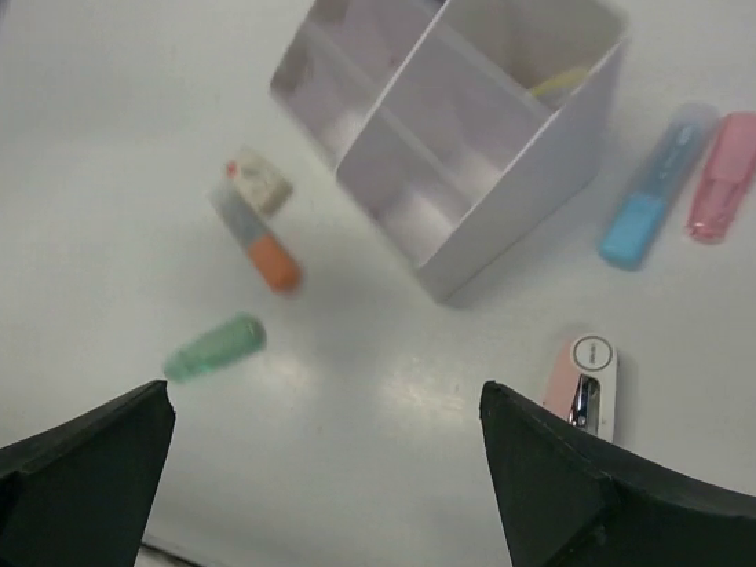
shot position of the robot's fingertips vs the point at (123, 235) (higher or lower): lower
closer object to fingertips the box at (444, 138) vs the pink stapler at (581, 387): the pink stapler
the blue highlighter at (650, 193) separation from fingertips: 29.2 cm
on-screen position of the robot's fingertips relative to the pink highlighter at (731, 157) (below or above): below
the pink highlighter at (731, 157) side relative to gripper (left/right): right
